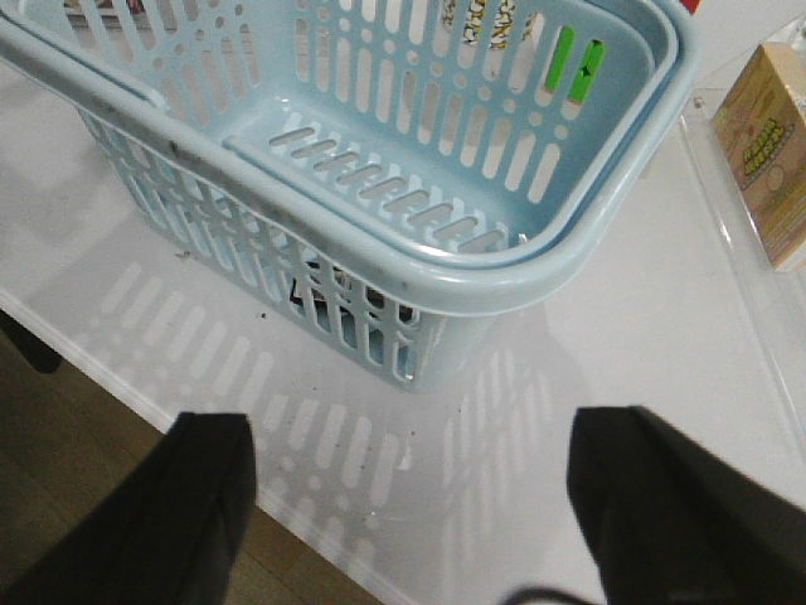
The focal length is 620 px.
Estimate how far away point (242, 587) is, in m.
1.030
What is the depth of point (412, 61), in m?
0.425
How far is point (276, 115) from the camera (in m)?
0.503
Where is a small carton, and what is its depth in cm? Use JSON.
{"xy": [760, 122], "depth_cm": 47.1}
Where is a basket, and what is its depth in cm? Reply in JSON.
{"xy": [401, 179], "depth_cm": 47.8}
